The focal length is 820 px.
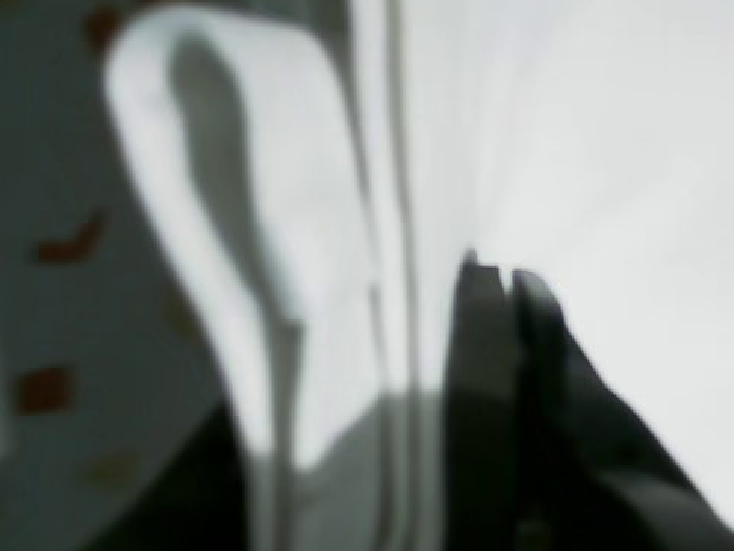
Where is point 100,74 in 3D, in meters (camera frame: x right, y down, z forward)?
(-0.039, -0.029, 0.133)

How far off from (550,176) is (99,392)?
0.285 ft

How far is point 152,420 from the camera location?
0.135m

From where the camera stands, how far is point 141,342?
5.30 inches

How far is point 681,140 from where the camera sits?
0.165 meters

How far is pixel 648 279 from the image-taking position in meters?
0.162

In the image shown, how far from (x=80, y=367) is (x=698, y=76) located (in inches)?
5.01

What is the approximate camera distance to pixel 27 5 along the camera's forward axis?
0.130 meters

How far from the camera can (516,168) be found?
150mm

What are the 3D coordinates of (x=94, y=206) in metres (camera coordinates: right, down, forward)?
(-0.041, -0.010, 0.133)

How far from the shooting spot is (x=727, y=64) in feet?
0.550

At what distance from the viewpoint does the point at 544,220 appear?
0.153 metres

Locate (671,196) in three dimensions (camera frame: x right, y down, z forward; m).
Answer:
(0.061, -0.016, 0.164)

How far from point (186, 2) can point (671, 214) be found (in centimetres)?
9.7

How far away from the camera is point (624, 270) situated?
0.160 m

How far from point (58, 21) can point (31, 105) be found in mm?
13
